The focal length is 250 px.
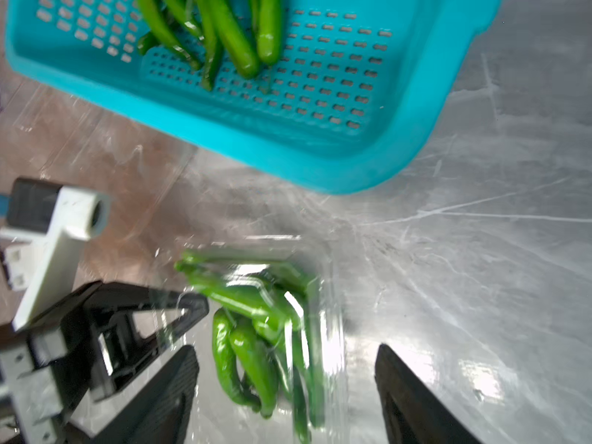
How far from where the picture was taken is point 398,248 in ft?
0.623

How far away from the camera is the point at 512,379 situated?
0.550 ft

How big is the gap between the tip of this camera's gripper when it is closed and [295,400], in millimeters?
129

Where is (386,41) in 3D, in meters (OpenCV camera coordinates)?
(0.065, -0.123, 0.182)

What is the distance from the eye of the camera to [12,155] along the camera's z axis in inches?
16.98

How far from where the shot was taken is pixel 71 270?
177 millimetres

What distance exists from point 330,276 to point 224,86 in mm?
194

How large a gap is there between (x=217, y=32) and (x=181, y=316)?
23.2cm

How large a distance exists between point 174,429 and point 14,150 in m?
0.619

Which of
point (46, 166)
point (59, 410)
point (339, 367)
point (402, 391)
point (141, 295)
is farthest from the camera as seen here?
point (46, 166)

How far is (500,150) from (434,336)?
124mm

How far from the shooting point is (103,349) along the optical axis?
16.5cm

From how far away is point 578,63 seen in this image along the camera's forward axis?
151 millimetres

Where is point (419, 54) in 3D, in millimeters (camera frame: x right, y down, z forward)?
(44, -56, 91)

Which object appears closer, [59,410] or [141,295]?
[59,410]

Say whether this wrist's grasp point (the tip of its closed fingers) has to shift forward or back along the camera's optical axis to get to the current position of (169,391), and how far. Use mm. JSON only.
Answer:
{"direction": "back", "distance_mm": 22}

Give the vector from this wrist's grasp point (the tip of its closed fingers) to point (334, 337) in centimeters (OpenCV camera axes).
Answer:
(3.5, 4.1, 11.5)

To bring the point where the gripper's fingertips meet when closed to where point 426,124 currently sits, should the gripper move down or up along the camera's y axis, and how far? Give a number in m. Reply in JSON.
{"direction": "up", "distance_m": 0.080}

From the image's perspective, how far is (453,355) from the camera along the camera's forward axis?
0.179 m

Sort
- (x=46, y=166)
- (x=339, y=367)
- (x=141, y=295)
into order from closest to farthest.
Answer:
(x=141, y=295), (x=339, y=367), (x=46, y=166)

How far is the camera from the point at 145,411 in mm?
63

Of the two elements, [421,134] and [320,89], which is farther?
[320,89]

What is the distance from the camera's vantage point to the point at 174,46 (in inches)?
9.16

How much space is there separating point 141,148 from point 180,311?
205 mm

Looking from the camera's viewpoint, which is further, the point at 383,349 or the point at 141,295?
the point at 141,295

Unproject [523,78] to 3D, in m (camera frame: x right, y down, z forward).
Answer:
(0.141, -0.083, 0.160)

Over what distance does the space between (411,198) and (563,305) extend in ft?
0.335
